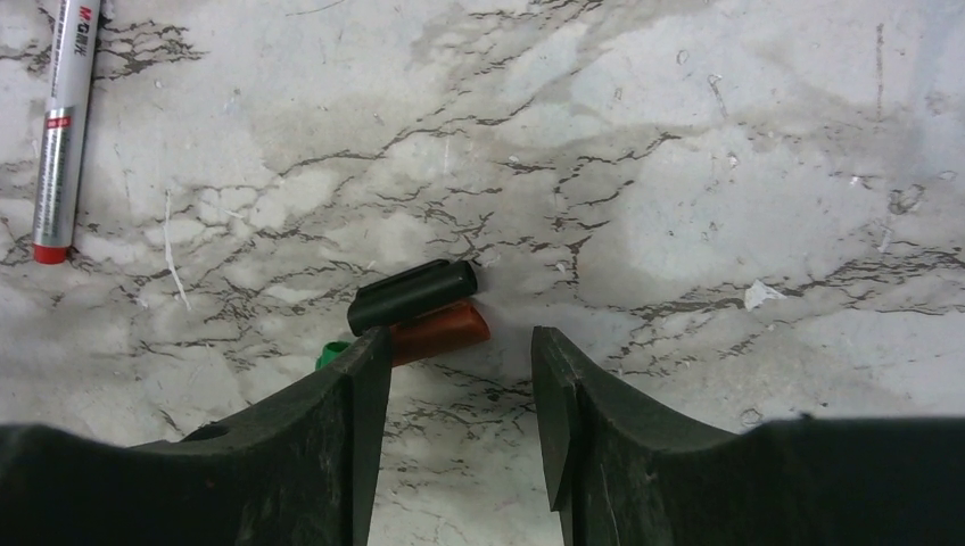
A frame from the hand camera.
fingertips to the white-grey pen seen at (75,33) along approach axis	8.0 centimeters
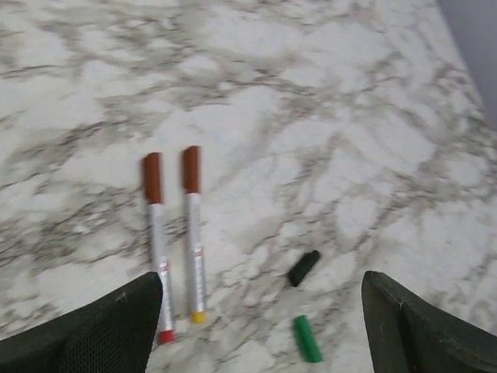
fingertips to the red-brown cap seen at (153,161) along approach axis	15.6 centimeters
